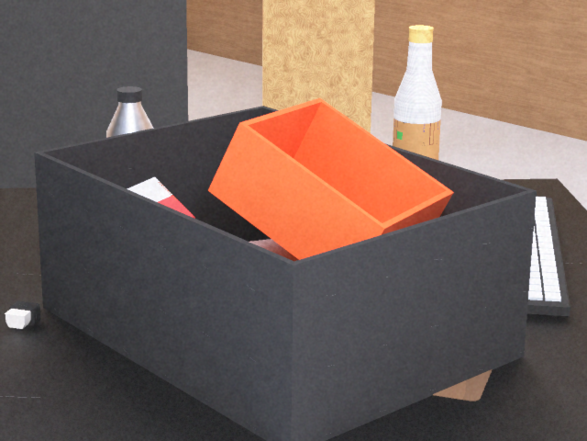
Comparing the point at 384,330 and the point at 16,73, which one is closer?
the point at 384,330

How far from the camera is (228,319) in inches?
44.05

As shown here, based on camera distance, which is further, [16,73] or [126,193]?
[16,73]

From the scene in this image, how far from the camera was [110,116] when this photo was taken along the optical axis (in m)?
2.569

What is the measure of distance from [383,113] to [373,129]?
0.207 m

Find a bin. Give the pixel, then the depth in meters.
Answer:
(306, 197), 1.140 meters

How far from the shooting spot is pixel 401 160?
124.3 cm

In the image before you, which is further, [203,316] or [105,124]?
[105,124]

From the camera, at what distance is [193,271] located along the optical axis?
1.145 metres

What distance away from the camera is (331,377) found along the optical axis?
1099 millimetres

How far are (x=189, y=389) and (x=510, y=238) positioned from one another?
0.327 m

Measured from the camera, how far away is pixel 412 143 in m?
1.656

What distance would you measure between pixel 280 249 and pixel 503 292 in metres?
0.214

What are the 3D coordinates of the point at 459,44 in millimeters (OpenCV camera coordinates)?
(568, -600, 4466)

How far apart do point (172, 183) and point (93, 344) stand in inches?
9.06

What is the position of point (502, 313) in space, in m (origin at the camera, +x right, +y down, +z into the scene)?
(0.197, 0.088, 1.235)

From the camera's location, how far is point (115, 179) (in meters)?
1.386

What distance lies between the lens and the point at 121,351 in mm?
1270
